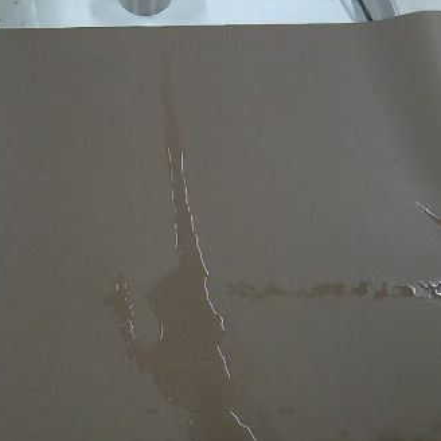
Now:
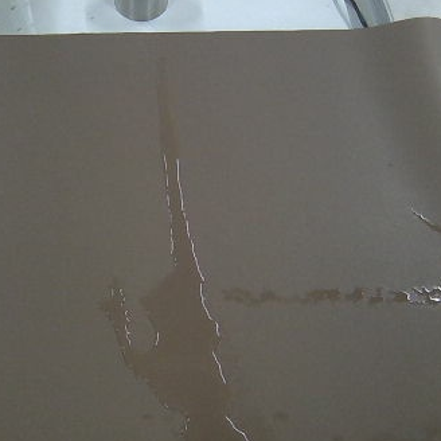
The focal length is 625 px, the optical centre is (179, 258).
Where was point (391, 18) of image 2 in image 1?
[397, 11]
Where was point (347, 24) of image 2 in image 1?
[352, 18]
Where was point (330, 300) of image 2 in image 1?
[335, 294]
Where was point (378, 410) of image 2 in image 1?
[383, 405]
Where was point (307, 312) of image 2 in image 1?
[312, 306]
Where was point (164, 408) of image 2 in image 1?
[169, 402]
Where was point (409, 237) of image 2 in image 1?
[415, 231]
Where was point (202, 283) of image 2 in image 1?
[206, 277]
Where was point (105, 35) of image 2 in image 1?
[109, 29]
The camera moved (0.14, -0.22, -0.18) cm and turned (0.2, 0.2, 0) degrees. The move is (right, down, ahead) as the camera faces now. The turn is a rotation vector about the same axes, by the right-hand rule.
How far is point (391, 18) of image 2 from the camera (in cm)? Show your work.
In image 1: (397, 11)
Lens distortion: small
With the camera's turn undone = (397, 11) rotated by (-0.2, -0.2, 0) degrees = (394, 14)
Parallax in y = 14 - 18 = -4 px, too small to triangulate
Estimated depth ~ 61.4 cm
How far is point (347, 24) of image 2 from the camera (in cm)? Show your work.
In image 1: (352, 18)
Lens distortion: small
With the camera's turn undone = (352, 18) rotated by (-0.2, -0.2, 0) degrees = (349, 21)
Parallax in y = 21 - 24 = -3 px, too small to triangulate
Estimated depth ~ 65.3 cm
